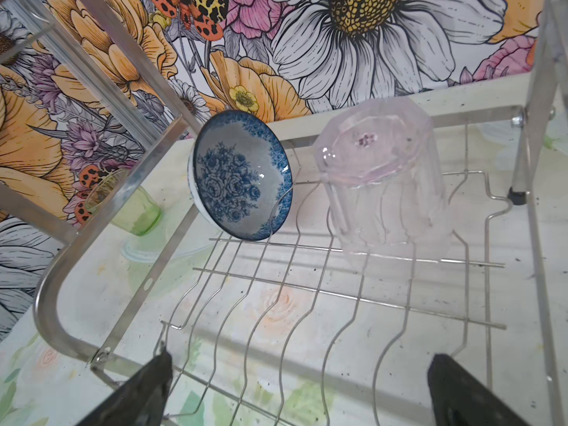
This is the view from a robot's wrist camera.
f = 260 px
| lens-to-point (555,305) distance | 0.173 m |
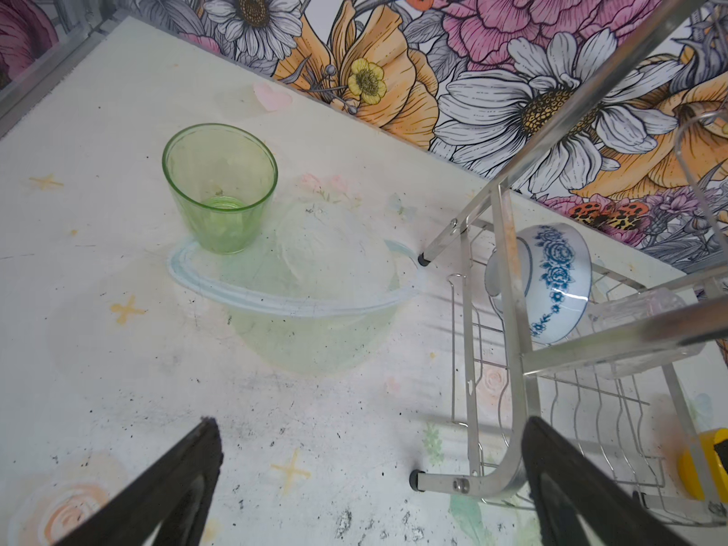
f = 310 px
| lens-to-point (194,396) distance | 0.259 m |
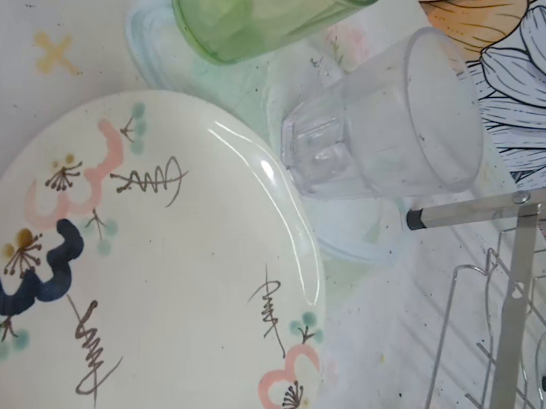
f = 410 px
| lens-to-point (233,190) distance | 0.235 m |
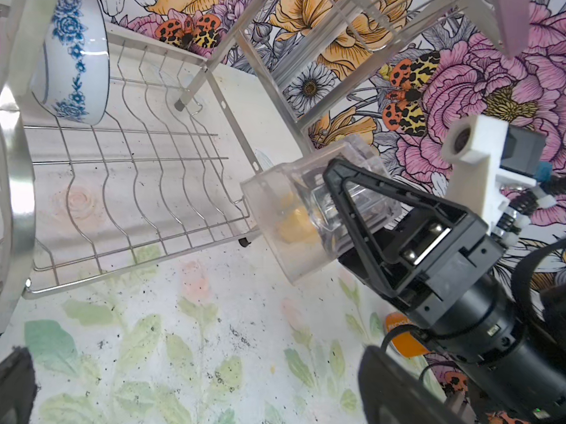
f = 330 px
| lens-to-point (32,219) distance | 0.137 m |
